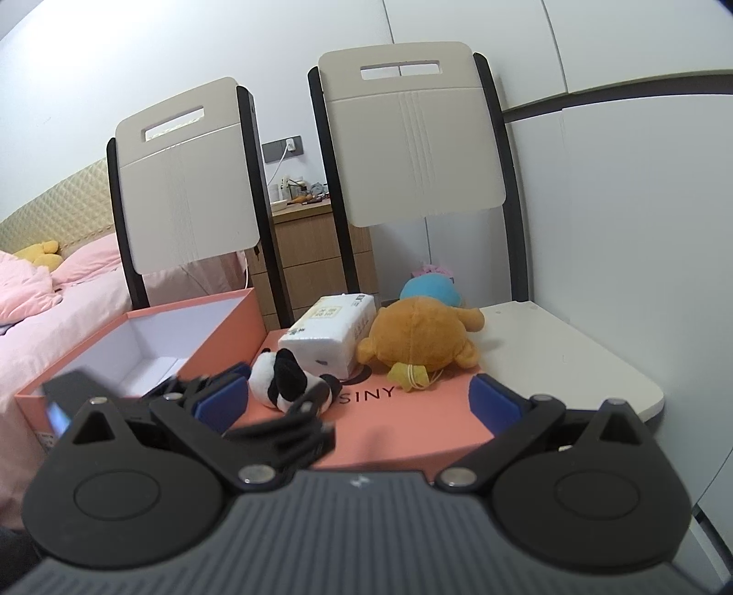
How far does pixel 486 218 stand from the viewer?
0.809 metres

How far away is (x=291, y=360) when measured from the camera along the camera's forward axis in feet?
1.077

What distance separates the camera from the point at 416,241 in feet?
4.990

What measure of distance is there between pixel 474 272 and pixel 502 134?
0.514 meters

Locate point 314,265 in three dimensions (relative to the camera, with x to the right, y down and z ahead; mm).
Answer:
(-132, -97, 1088)

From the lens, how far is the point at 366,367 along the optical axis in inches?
16.77

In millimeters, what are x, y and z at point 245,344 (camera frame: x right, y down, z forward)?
(-163, 73, 487)

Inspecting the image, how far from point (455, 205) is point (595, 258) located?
0.264m

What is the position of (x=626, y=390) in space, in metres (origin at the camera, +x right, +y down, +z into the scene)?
(0.314, 0.110, 0.293)

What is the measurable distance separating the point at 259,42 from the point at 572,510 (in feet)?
5.604

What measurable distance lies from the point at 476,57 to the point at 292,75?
103.2 centimetres

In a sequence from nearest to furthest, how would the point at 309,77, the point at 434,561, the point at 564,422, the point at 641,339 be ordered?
the point at 434,561
the point at 564,422
the point at 641,339
the point at 309,77

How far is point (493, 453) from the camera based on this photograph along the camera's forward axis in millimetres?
62

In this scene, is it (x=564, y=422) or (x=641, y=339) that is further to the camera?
(x=641, y=339)

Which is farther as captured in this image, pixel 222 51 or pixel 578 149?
pixel 222 51

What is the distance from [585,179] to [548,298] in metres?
0.241

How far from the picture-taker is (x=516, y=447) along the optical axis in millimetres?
63

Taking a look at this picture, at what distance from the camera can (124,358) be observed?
1.837 ft

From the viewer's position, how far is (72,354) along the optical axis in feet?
1.380

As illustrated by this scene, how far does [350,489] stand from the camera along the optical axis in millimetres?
53

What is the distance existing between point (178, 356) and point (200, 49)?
4.709ft

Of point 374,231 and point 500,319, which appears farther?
point 374,231

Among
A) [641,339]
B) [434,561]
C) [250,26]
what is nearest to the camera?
[434,561]
